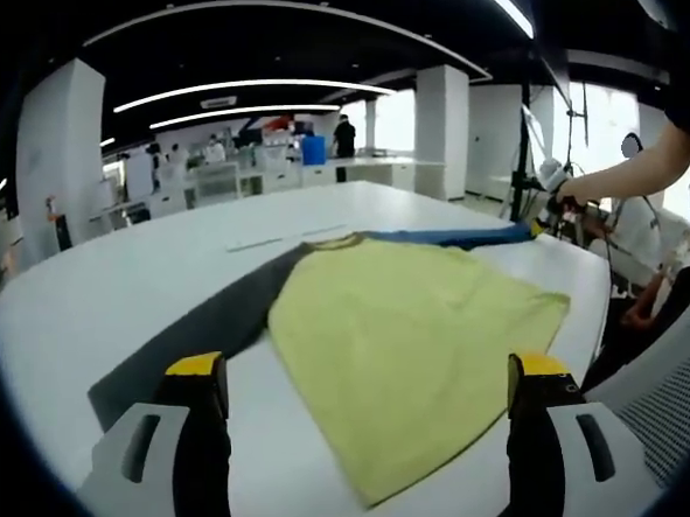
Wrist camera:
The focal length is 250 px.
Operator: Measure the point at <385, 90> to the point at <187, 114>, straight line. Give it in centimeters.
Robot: 468.8 centimeters
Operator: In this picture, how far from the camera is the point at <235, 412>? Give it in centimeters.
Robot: 17.4 centimeters
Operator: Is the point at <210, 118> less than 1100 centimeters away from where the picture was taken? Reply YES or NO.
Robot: YES
